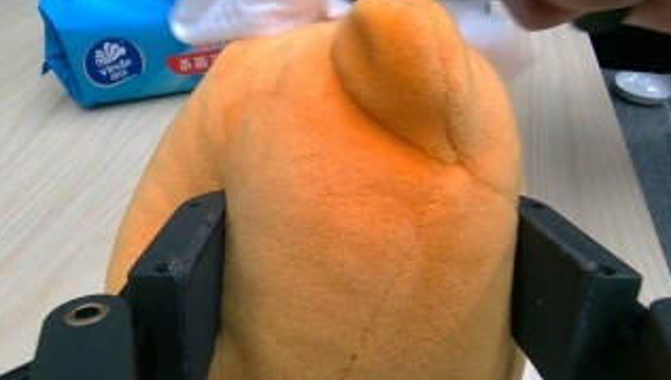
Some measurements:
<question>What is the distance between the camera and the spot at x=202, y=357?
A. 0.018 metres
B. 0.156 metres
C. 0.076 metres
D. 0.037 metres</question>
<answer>C.</answer>
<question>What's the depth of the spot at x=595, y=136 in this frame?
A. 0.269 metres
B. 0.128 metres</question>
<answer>A.</answer>
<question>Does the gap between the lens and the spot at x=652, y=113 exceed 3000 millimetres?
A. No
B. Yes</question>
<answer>A.</answer>
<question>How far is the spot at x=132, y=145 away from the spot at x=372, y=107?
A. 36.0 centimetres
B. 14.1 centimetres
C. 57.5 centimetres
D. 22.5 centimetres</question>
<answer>D.</answer>
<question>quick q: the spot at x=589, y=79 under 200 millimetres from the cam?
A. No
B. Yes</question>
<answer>A.</answer>
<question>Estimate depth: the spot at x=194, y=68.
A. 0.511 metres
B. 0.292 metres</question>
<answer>B.</answer>
